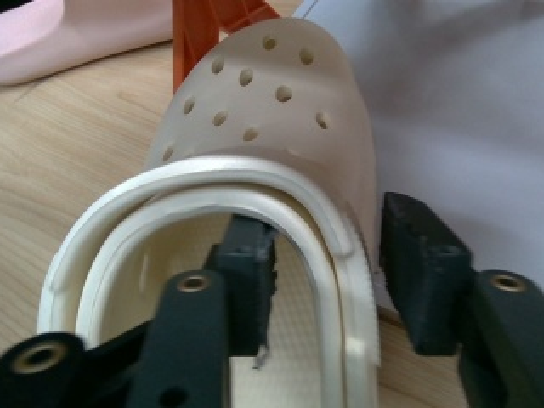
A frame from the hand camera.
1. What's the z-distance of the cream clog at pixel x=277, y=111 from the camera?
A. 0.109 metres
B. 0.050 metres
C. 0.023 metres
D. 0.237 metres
A
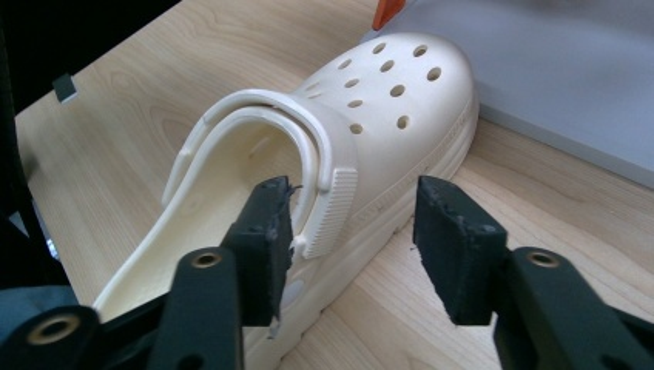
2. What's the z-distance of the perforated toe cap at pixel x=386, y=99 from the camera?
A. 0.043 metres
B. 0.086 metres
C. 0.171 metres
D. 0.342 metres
C
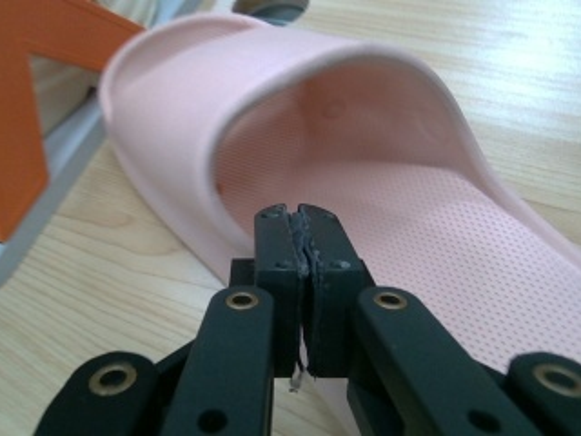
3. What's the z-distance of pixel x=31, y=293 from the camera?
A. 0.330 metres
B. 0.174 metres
B
